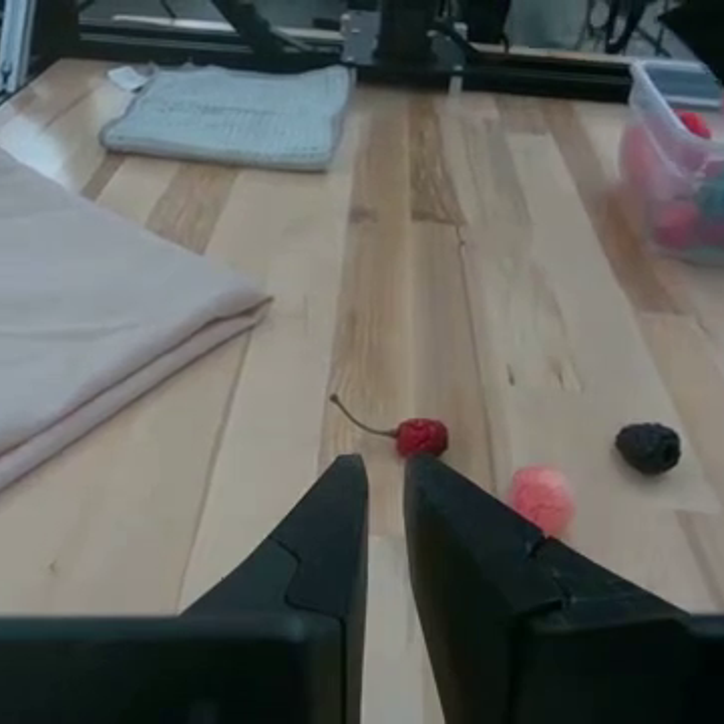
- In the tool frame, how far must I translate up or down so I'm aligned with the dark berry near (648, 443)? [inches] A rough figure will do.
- Down 3 inches.
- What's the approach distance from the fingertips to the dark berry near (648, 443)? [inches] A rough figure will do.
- 6 inches.
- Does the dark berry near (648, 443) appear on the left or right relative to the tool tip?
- Right.
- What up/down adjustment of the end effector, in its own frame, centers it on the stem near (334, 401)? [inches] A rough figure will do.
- Down 3 inches.
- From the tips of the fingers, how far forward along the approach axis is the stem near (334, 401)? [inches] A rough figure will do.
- 7 inches.
